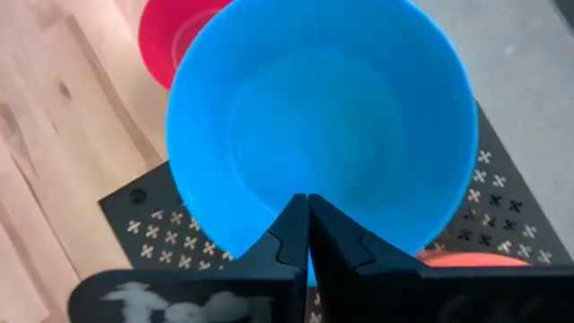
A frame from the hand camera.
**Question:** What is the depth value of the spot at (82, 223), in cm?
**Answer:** 30

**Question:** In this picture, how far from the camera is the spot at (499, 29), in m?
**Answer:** 1.14

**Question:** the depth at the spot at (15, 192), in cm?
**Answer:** 30

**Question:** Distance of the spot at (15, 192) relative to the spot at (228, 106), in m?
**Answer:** 0.31

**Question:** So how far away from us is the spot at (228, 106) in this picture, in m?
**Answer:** 0.14

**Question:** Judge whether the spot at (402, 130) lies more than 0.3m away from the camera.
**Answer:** no

